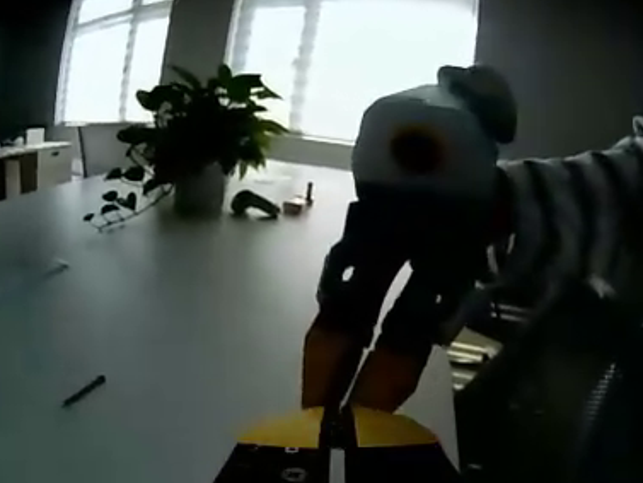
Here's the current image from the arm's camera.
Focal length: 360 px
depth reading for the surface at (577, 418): 205 mm
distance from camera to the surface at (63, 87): 2941 mm
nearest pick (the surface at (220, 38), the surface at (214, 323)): the surface at (214, 323)
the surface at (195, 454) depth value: 223 mm
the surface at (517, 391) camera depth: 268 mm
